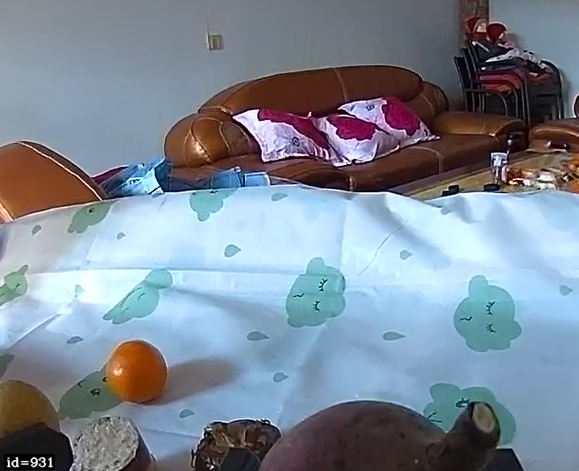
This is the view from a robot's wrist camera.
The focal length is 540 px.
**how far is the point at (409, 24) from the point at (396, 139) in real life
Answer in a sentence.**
The direct distance between the point at (396, 139) and the point at (409, 24) works out to 151.6cm.

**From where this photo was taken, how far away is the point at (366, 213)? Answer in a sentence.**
The point at (366, 213) appears at a camera distance of 41.0cm.

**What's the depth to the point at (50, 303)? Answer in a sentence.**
The point at (50, 303) lies at roughly 45.5cm from the camera.

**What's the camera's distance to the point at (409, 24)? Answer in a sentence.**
In this image, the depth of the point at (409, 24) is roughly 391.2cm.

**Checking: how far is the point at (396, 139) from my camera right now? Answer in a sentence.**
The z-distance from the camera to the point at (396, 139) is 292.7cm.

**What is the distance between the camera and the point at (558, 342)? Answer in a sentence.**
The distance from the camera to the point at (558, 342) comes out to 29.6cm.

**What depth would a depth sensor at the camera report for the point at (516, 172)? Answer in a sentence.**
Relative to the camera, the point at (516, 172) sits at a depth of 191.7cm.

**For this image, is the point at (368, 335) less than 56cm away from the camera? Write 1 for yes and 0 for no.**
1

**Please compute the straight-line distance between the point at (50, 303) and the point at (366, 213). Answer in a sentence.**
The real-world distance between the point at (50, 303) and the point at (366, 213) is approximately 28.8cm.

